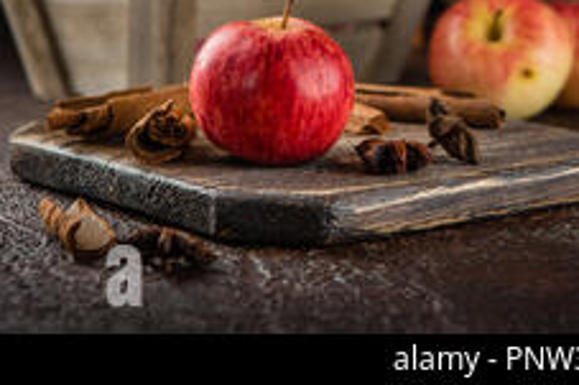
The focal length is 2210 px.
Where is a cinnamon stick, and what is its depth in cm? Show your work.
Position in the image: (422, 103)
Edges: (355, 93), (503, 116)
Size in pixels = sqrt((503 - 355)**2 + (116 - 93)**2) = 150 px
Physical size ~ 6.4 cm
Distance from the camera = focal length * physical size / size in pixels = 2210 * 6.4 / 150 = 94.3 cm
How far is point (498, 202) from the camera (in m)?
0.872
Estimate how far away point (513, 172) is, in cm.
87.6
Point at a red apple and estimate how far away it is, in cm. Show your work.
Position in the image: (271, 90)
Edges: (190, 80), (353, 98)
Size in pixels = sqrt((353 - 190)**2 + (98 - 80)**2) = 164 px
Physical size ~ 6.4 cm
Distance from the camera = focal length * physical size / size in pixels = 2210 * 6.4 / 164 = 86.2 cm
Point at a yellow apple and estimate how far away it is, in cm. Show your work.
Position in the image: (503, 52)
Edges: (432, 34), (570, 67)
Size in pixels = sqrt((570 - 432)**2 + (67 - 34)**2) = 142 px
Physical size ~ 6.6 cm
Distance from the camera = focal length * physical size / size in pixels = 2210 * 6.6 / 142 = 102.7 cm
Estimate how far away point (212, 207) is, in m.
0.833
